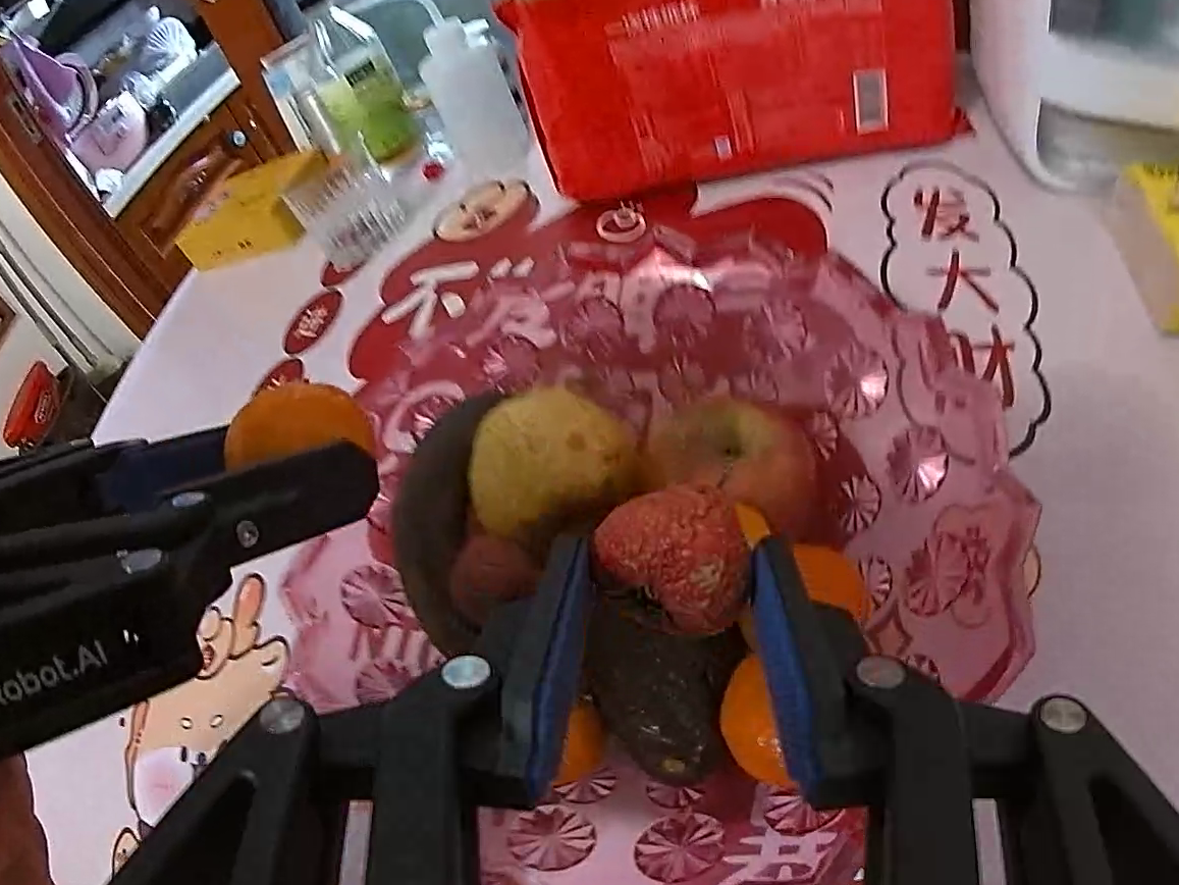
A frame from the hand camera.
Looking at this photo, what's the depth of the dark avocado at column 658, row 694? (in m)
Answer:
0.175 m, roughly.
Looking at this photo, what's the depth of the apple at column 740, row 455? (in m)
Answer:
0.211 m, roughly.
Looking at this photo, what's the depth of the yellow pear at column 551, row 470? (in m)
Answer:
0.212 m, roughly.
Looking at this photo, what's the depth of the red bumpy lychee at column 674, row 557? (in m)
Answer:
0.109 m, roughly.
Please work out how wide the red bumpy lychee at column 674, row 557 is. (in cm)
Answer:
It measures about 2.9 cm.
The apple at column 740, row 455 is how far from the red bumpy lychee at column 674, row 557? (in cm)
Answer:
I get 10.5 cm.
